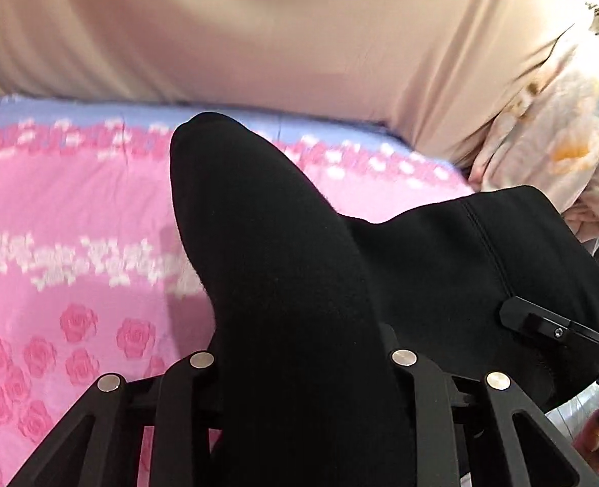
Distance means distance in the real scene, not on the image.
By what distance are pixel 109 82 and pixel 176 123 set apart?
0.561 ft

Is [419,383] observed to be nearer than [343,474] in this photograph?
No

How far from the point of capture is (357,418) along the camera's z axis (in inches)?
2.56

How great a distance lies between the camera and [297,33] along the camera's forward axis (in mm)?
434

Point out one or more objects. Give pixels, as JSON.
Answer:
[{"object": "pink rose-print bedsheet", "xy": [25, 235]}, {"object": "thick black fleece-lined pants", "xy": [304, 286]}]

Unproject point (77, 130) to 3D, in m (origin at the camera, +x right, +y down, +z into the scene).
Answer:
(-0.386, -0.187, 0.418)

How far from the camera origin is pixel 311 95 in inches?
22.03

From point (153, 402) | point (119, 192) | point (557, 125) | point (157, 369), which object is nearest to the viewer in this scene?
point (153, 402)

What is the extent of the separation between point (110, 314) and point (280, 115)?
531 millimetres

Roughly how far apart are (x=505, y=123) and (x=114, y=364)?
2.786 ft

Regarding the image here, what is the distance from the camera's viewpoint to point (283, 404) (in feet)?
0.224

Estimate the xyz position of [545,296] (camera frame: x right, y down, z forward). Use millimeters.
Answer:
(154, 37, 152)

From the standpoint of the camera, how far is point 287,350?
8.0cm

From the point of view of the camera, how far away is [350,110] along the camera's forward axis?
0.626 metres

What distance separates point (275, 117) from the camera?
62.1 centimetres

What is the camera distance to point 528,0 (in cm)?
40.3

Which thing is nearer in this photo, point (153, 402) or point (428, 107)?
point (153, 402)

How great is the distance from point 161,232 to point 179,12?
338mm
